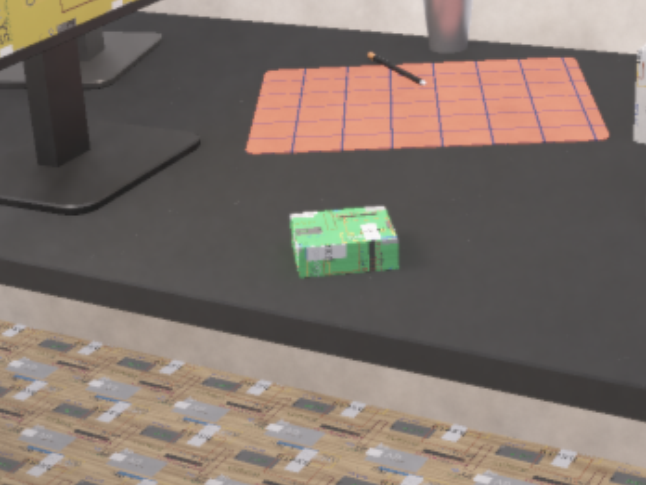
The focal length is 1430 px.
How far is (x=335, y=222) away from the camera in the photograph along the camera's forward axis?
1183mm

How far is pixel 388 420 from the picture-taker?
7.692ft

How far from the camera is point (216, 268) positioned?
1.18 metres

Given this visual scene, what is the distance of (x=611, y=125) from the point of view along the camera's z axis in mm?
1452

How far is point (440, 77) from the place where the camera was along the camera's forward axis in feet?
5.35

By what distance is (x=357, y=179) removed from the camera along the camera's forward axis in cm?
135.0

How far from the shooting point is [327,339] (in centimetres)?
108.0

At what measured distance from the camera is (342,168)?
1.38 m

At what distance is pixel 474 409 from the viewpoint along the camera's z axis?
2.29 metres

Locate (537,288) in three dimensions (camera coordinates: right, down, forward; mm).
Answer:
(166, 36, 1109)
